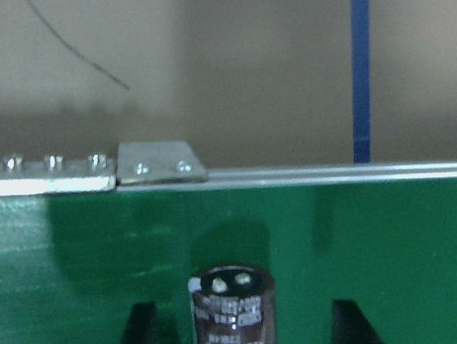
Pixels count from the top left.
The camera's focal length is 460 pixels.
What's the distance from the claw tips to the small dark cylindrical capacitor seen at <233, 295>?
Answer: about 1.1 centimetres
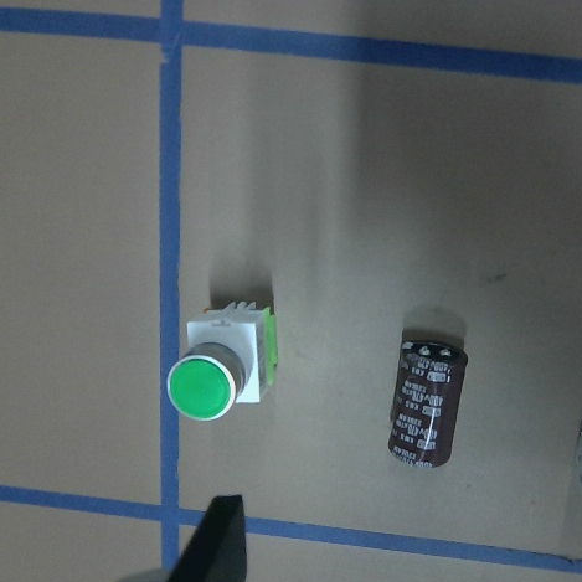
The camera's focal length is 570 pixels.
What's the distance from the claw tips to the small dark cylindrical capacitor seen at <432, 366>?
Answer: about 9.6 centimetres
